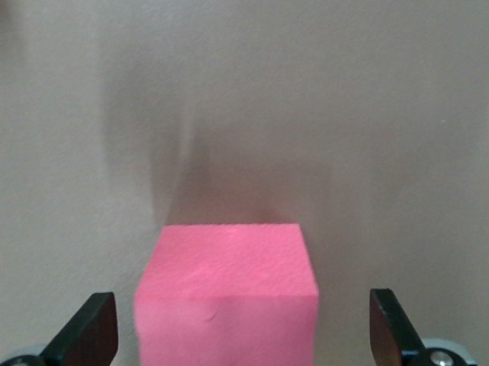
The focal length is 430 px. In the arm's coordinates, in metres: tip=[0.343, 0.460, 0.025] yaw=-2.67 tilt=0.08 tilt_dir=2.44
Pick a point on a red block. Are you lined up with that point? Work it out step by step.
Red block: pixel (230, 261)
Where the gripper would land: (243, 297)
Offset right in the picture ≈ -0.004 m
Offset up in the picture ≈ 0.018 m
Picture right, in the arm's axes = (cos(yaw), sin(yaw)) = (cos(-2.67), sin(-2.67)) = (-0.891, -0.454)
Picture up, in the arm's axes = (-sin(yaw), cos(yaw)) = (0.454, -0.891)
Move = offset right × picture right + offset up × picture up = -0.004 × (-0.891, -0.454) + 0.018 × (0.454, -0.891) = (0.012, -0.014) m
Goal = tip + move = (0.343, 0.460) + (0.012, -0.014) = (0.355, 0.446) m
Length of the move = √(0.012² + (-0.014)²) = 0.018 m
Lined up (within 0.02 m)? 0.018 < 0.02, so yes
